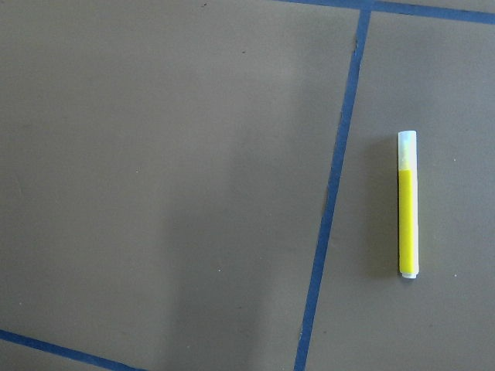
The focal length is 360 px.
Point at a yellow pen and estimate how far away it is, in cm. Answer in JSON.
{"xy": [407, 154], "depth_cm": 32.3}
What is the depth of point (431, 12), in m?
0.333
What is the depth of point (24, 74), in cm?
39.0
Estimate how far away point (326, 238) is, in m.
0.340
